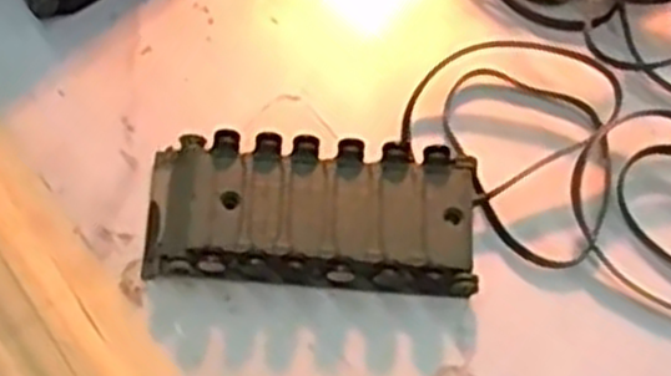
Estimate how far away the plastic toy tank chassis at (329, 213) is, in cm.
29.4
